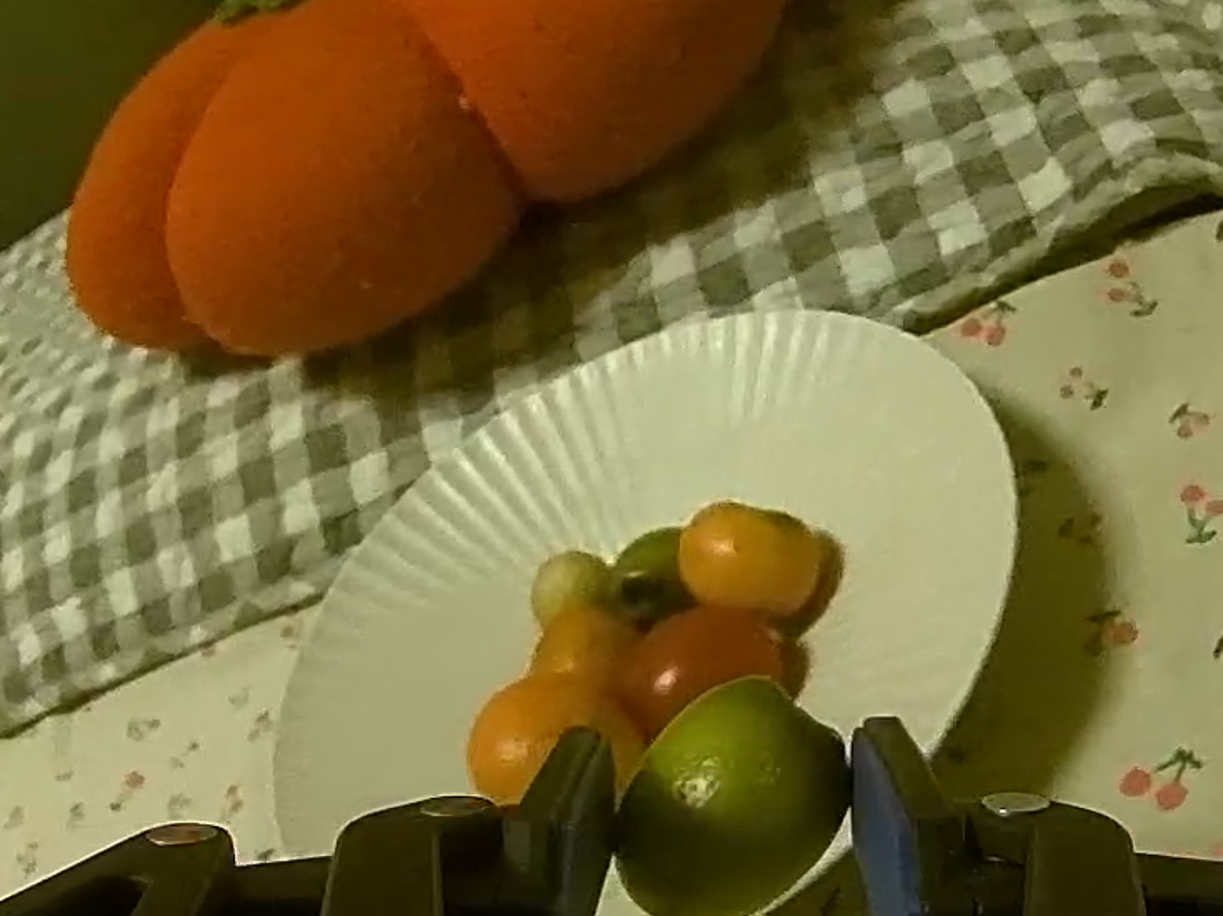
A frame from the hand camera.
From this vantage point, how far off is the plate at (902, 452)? It's roughly 316mm from the lens.
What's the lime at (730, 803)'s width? Around 28mm, I'd say.
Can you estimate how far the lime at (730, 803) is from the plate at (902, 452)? I'd say 195mm.
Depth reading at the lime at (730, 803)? 129mm or so.
